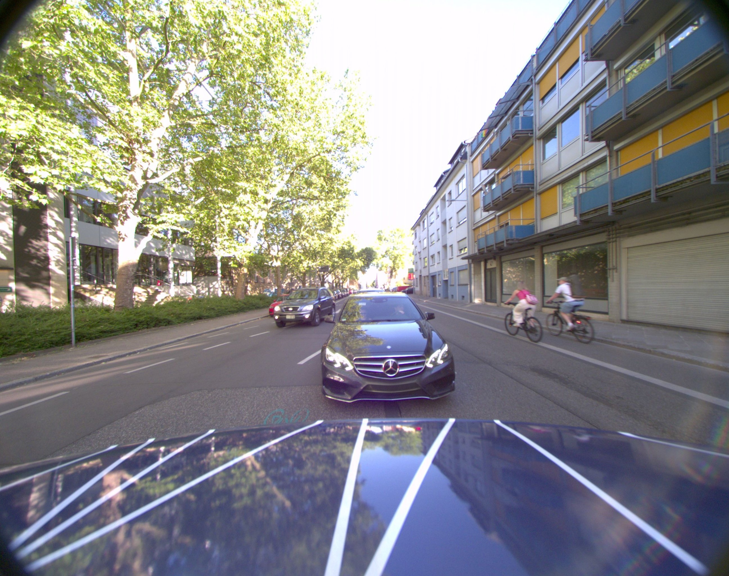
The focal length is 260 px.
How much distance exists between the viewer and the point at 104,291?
16315mm

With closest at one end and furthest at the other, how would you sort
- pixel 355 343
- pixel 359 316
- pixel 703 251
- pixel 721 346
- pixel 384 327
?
pixel 355 343
pixel 384 327
pixel 359 316
pixel 721 346
pixel 703 251

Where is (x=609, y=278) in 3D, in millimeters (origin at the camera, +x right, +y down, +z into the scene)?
(8632, -427, 9053)

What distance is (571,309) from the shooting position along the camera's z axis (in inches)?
284

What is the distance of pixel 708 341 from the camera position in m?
6.55

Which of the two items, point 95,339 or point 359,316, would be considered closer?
point 359,316

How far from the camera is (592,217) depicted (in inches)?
328

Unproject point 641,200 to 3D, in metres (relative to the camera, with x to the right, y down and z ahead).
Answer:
(7.34, -2.39, 6.83)

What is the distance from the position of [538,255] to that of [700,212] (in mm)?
6288

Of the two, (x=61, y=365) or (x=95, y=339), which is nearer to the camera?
(x=61, y=365)

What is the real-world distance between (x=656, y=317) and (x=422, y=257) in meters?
33.7

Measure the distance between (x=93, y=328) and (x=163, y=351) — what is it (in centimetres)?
269

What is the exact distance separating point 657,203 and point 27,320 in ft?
57.8

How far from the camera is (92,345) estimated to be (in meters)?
8.03

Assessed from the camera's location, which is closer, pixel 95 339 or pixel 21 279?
pixel 95 339

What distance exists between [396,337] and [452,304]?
63.5ft

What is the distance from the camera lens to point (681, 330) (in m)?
7.20

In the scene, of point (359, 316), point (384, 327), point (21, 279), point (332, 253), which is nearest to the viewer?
point (384, 327)

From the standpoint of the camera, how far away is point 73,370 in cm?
606

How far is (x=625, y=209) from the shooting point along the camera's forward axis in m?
7.17

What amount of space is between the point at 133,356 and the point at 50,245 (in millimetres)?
12563

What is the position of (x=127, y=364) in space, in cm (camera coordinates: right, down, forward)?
(-623, 191, 668)

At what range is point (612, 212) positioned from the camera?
751 centimetres
